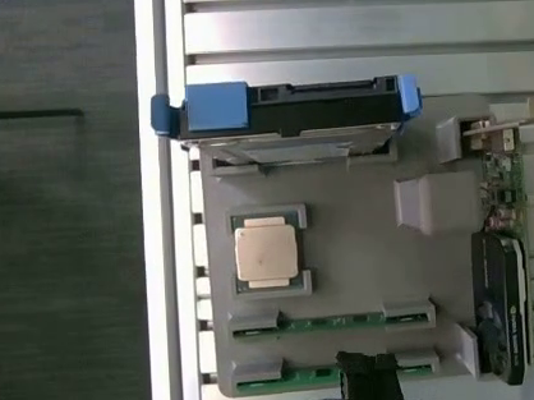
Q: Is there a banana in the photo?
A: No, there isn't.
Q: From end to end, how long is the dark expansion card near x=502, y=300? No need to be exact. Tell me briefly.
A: Around 92 mm, longest side.
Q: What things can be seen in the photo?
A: A grey holder with a processor, two green RAM sticks, a black drive caddy with blue ends and a dark card with a green circuit board beside it, all next to metal rails and a dark floor.
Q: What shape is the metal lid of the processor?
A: Roughly square with rounded corners
